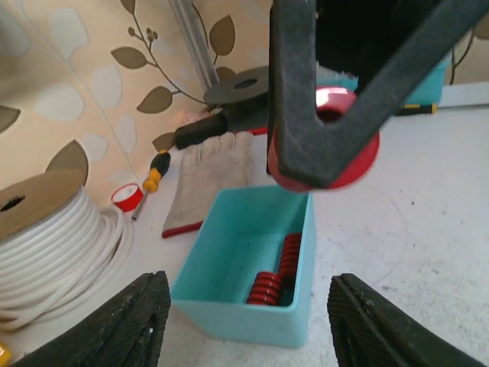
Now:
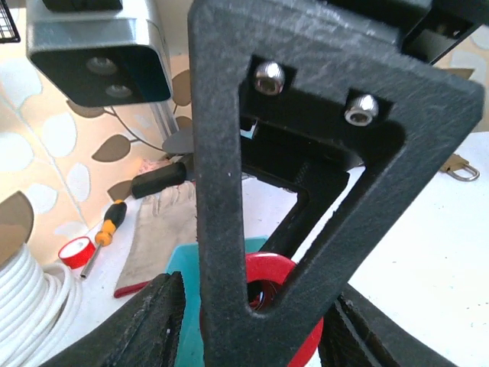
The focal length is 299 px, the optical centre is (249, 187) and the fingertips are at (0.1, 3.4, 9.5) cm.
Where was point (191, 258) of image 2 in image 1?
[231, 202]
